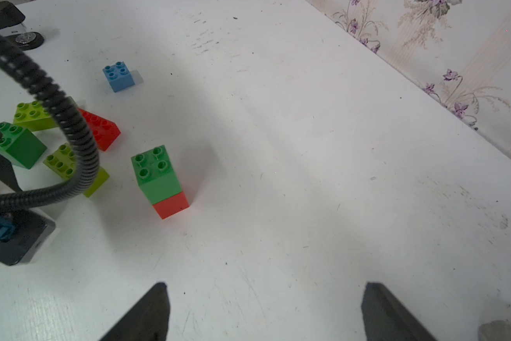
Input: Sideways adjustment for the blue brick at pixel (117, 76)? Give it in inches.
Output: left: 8.6 inches
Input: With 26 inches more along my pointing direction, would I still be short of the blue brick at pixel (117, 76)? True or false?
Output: false
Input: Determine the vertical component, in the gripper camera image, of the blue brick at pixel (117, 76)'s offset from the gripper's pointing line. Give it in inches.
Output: up: 0.2 inches
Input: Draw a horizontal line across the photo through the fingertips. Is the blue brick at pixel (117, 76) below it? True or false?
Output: false
